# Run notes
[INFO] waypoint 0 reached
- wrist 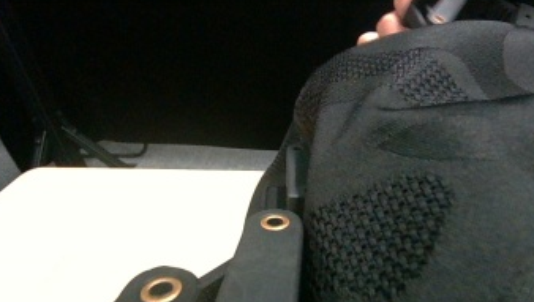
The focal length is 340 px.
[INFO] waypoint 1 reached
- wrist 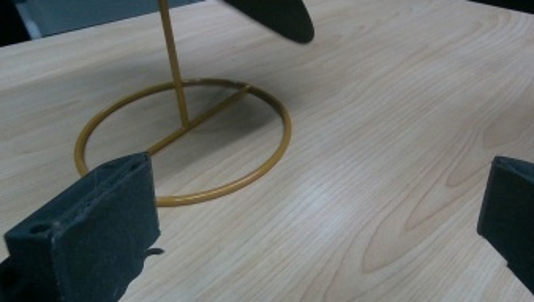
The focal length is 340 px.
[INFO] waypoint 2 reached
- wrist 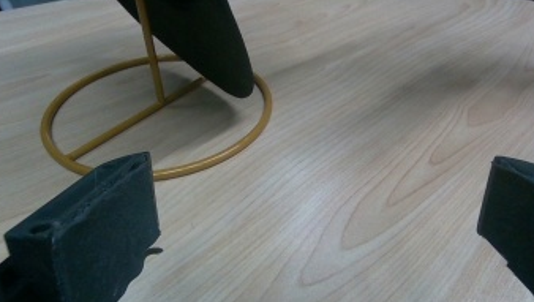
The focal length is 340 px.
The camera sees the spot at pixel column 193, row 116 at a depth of 24.9cm.
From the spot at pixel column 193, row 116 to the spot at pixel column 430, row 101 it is 18.3cm.
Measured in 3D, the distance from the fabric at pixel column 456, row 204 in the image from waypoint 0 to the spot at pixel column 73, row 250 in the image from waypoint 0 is 48.6cm.
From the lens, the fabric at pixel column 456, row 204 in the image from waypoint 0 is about 6.0cm away.
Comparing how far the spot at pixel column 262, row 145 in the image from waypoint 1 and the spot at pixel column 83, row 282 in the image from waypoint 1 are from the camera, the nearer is the spot at pixel column 83, row 282 in the image from waypoint 1.
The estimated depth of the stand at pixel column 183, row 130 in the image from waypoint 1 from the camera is 26.7cm.
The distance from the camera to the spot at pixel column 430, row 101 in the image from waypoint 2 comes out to 26.4cm.
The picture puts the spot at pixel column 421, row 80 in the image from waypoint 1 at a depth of 32.9cm.
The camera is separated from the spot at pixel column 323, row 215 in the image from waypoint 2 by 17.8cm.
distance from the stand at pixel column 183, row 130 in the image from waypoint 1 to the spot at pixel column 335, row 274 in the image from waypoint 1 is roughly 15.9cm
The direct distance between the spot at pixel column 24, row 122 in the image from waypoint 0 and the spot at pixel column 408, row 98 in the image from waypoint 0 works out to 160.8cm.
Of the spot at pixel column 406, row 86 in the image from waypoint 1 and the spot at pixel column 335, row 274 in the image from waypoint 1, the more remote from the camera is the spot at pixel column 406, row 86 in the image from waypoint 1.
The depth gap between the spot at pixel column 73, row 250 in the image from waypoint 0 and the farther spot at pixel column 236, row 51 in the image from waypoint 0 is 66.1cm.
